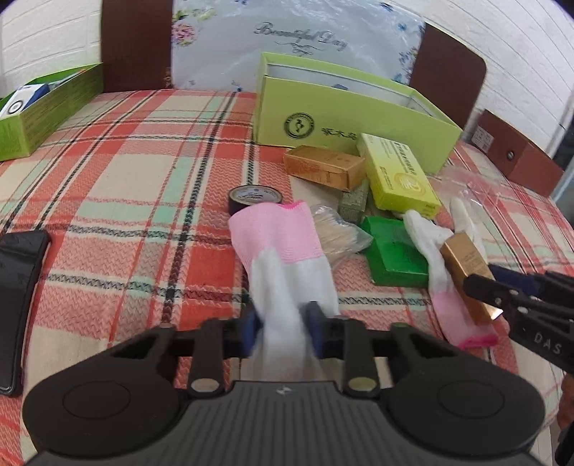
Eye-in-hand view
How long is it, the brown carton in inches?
about 3.5 inches
